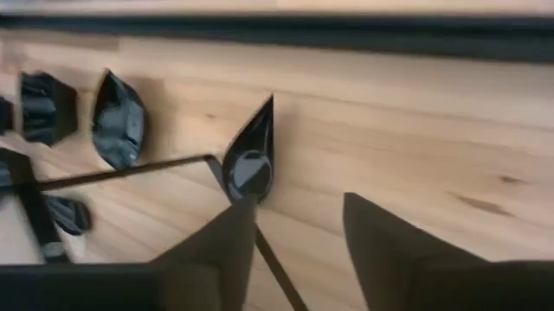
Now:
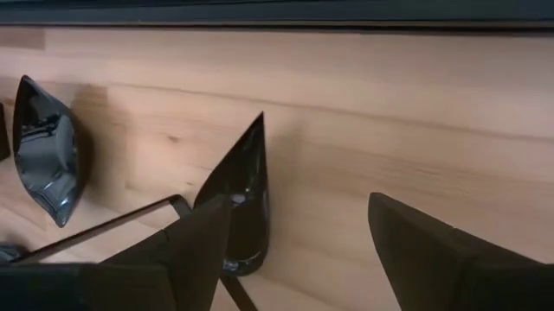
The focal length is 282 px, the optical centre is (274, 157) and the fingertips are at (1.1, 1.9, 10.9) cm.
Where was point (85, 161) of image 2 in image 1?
[144, 131]
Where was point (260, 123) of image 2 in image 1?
[270, 104]
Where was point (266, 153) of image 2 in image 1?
[273, 124]
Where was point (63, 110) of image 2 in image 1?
[134, 94]
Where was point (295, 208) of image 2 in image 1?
[292, 161]
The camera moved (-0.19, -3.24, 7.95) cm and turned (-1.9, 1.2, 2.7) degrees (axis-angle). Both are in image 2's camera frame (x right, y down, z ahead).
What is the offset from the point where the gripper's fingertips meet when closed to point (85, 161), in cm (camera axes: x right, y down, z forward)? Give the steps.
In image 1: (144, 131)
Lens distortion: small
Without the rotation = (144, 131) rotated by (1.9, -1.2, -2.7) degrees = (135, 128)
Shift in x = 135 - 85 = 50 px
Pixels from centre = 135 - 274 = -139 px
Depth = (focal length · move right - pixels from centre · move ahead) / shift = (282 · (-0.19) - (-139) · 7.95) / 50 = (-53.58 - (-1105.05)) / 50 = 1051.47 / 50 = 21.0 cm
Right of the camera ≈ -14.3 cm
Down from the camera ≈ 0.3 cm
Offset = (right, down, depth) - fingertips = (-14.3, 0.3, 21.0) - (1.1, 1.9, 10.9) = (-15.4, -1.6, 10.1) cm
If I closed now, would that point be between the fingertips? no
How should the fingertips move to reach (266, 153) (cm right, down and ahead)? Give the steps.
In image 1: (273, 124)
Lens distortion: small
Without the rotation = (273, 124) rotated by (1.9, -1.2, -2.7) degrees = (265, 115)
Shift in y = 115 - 153 = -38 px
Pixels from centre = 115 - 157 = -42 px
Depth = (focal length · move down - pixels from centre · move ahead) / shift = (282 · (-3.24) - (-42) · 7.95) / (-38) = (-913.68 - (-333.9)) / (-38) = -579.78 / (-38) = 15.3 cm
Right of the camera = (x - centre x) · depth / focal length = (266 - 274) · 15.3 / 282 = -0.4 cm
Down from the camera = (y - centre y) · depth / focal length = (153 - 157) · 15.3 / 282 = -0.2 cm
Offset = (right, down, depth) - fingertips = (-0.4, -0.2, 15.3) - (1.1, 1.9, 10.9) = (-1.5, -2.1, 4.4) cm
If I closed now, would that point be between the fingertips? no
